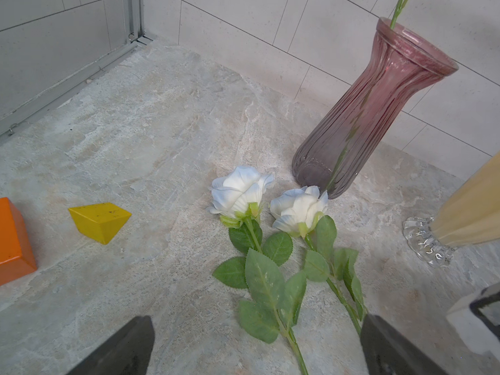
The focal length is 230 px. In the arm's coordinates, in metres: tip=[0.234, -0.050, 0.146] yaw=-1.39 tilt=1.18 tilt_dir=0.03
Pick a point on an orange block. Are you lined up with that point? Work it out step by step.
Orange block: pixel (8, 262)
Spot straight below the gripper: (204, 357)
Offset right in the picture ≈ -0.161 m
Offset up in the picture ≈ 0.050 m
Picture right, in the arm's axes = (cos(yaw), sin(yaw)) = (cos(-1.39), sin(-1.39)) = (0.180, -0.984)
Picture up, in the arm's axes = (-sin(yaw), cos(yaw)) = (0.984, 0.180)
Move = offset right · picture right + offset up · picture up = -0.161 · (0.180, -0.984) + 0.050 · (0.984, 0.180) = (0.020, 0.167) m
Goal = tip + move = (0.234, -0.050) + (0.020, 0.167) = (0.254, 0.117) m
Length of the move = √(0.020² + 0.167²) = 0.168 m
Lined up (within 0.02 m)? 0.168 ≥ 0.02, so no
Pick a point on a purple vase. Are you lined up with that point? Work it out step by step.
Purple vase: pixel (407, 65)
Spot straight below the gripper: (204, 357)
Offset right in the picture ≈ 0.148 m
Offset up in the picture ≈ 0.225 m
Picture right, in the arm's axes = (cos(yaw), sin(yaw)) = (cos(-1.39), sin(-1.39)) = (0.180, -0.984)
Picture up, in the arm's axes = (-sin(yaw), cos(yaw)) = (0.984, 0.180)
Move = offset right · picture right + offset up · picture up = 0.148 · (0.180, -0.984) + 0.225 · (0.984, 0.180) = (0.248, -0.105) m
Goal = tip + move = (0.234, -0.050) + (0.248, -0.105) = (0.482, -0.155) m
Length of the move = √(0.248² + (-0.105)²) = 0.269 m
Lined up (within 0.02 m)? 0.269 ≥ 0.02, so no
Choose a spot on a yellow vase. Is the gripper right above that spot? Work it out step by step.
Yellow vase: pixel (486, 205)
Spot straight below the gripper: (204, 357)
Offset right in the picture ≈ 0.331 m
Offset up in the picture ≈ 0.154 m
Picture right, in the arm's axes = (cos(yaw), sin(yaw)) = (cos(-1.39), sin(-1.39)) = (0.180, -0.984)
Picture up, in the arm's axes = (-sin(yaw), cos(yaw)) = (0.984, 0.180)
Move = offset right · picture right + offset up · picture up = 0.331 · (0.180, -0.984) + 0.154 · (0.984, 0.180) = (0.211, -0.298) m
Goal = tip + move = (0.234, -0.050) + (0.211, -0.298) = (0.445, -0.348) m
Length of the move = √(0.211² + (-0.298)²) = 0.365 m
Lined up (within 0.02 m)? 0.365 ≥ 0.02, so no
